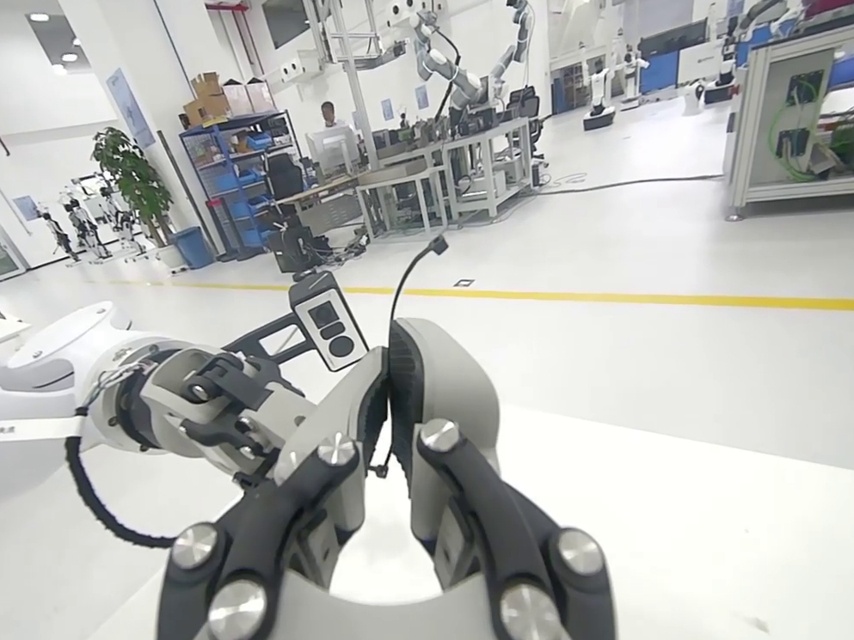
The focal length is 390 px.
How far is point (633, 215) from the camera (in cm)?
296.3
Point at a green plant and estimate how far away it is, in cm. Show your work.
Position in the image: (119, 156)
Opposite edges: (122, 196), (155, 170)
Size in pixels = sqrt((155 - 122)**2 + (196 - 170)**2) = 42 px
Real size ~ 51.0 cm
Distance from the camera = focal length * real size / size in pixels = 390 * 51.0 / 42 = 473.6 cm
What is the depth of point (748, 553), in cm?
32.0
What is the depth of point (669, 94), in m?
5.194
